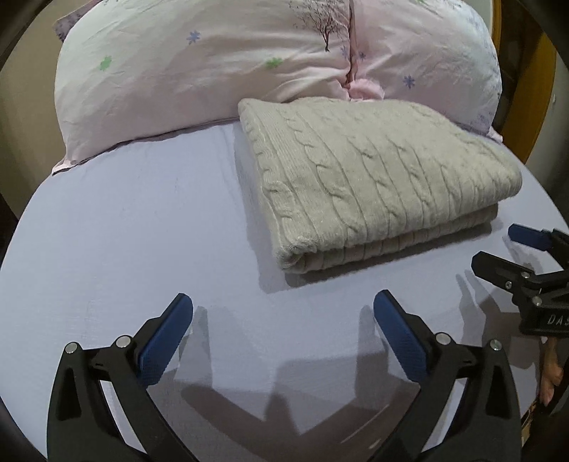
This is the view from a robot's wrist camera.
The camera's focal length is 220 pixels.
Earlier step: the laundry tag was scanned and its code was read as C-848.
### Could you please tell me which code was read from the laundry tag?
C-848

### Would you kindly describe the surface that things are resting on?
Things are resting on a bed covered with a smooth, pale lilac sheet.

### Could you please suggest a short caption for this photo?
Robot grippers near a folded blanket

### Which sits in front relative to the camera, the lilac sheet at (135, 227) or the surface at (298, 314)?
The surface at (298, 314)

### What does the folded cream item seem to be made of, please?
Cable-knit fabric

